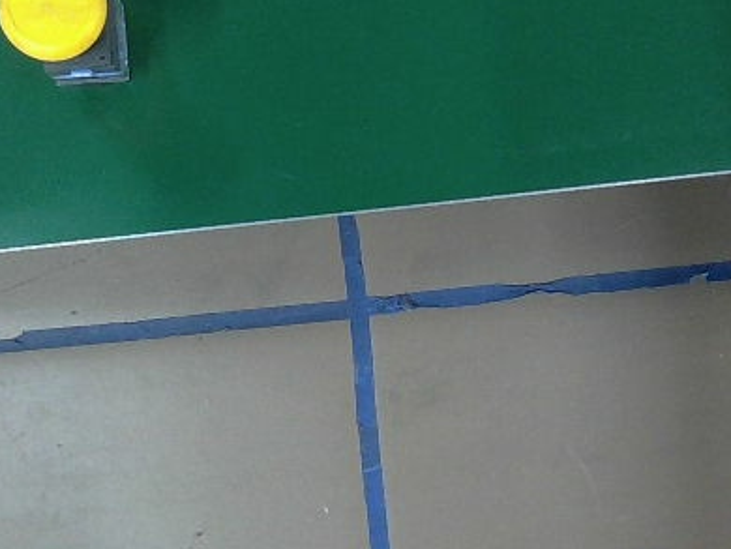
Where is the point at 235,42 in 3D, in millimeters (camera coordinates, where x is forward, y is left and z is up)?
(377, 57, 102)

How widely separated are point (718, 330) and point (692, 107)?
0.137 m

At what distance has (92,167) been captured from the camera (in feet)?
1.221

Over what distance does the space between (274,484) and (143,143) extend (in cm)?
19.3

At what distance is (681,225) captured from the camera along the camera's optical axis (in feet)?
1.537

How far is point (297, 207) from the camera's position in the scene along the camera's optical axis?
1.240 ft

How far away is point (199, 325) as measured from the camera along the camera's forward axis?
44.8cm

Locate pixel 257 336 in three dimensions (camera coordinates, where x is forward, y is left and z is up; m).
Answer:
(0.451, 0.056, -0.032)

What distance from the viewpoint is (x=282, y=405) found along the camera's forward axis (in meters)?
0.454

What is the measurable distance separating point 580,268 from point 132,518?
26.7 cm

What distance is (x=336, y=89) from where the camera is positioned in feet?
1.248

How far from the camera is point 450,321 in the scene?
46.0cm

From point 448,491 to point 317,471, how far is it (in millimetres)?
70

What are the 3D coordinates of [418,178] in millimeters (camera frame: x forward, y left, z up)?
(382, -23, 42)

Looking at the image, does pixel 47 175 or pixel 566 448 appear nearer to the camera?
pixel 47 175

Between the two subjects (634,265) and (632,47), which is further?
(634,265)

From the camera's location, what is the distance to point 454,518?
465 mm

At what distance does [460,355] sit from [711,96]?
171 mm

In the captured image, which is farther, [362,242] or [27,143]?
[362,242]

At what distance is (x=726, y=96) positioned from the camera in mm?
393

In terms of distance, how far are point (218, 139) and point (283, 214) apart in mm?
44
